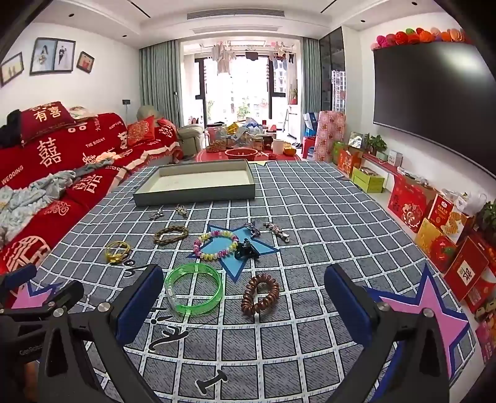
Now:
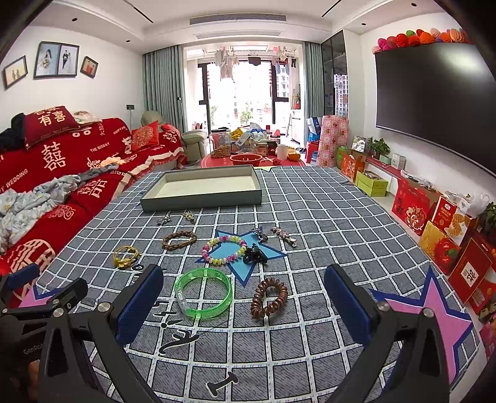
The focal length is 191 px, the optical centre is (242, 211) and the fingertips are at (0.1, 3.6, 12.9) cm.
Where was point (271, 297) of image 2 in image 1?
[262, 293]
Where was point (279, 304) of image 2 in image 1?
[269, 301]
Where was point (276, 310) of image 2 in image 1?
[266, 307]
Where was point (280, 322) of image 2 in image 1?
[270, 320]
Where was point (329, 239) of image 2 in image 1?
[323, 234]
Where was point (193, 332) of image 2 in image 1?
[182, 329]
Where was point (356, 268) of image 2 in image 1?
[350, 265]
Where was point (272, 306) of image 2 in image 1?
[263, 303]
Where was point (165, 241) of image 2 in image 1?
[156, 236]
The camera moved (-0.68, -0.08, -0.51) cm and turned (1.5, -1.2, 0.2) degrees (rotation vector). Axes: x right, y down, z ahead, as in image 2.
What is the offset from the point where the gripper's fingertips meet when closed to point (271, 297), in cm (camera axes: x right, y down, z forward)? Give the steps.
Match in image 1: (262, 293)
Lens distortion: small
With the camera's turn undone = (262, 293) rotated by (-1.5, 1.2, -0.2) degrees = (267, 299)
Disparity in x = 267 - 271 = -4 px, too small to triangulate
Depth by eye: about 22.0 cm
Right of the camera: about 3.6 cm
Down from the camera: about 10.6 cm
From the fingertips = (right, down, depth) - fingertips = (3.6, 10.6, 22.0) - (0.1, 3.6, 12.9) = (3.5, 7.0, 9.1) cm
Is that point where the fingertips would close? no
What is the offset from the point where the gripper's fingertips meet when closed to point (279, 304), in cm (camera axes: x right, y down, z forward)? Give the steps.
Match in image 1: (269, 301)
Lens distortion: too large to triangulate
Depth by eye: about 18.7 cm
Right of the camera: about 3.9 cm
Down from the camera: about 10.1 cm
From the fingertips = (right, down, depth) - fingertips = (3.9, 10.1, 18.7) - (0.1, 3.6, 12.9) = (3.8, 6.5, 5.8) cm
Is that point where the fingertips would close? no
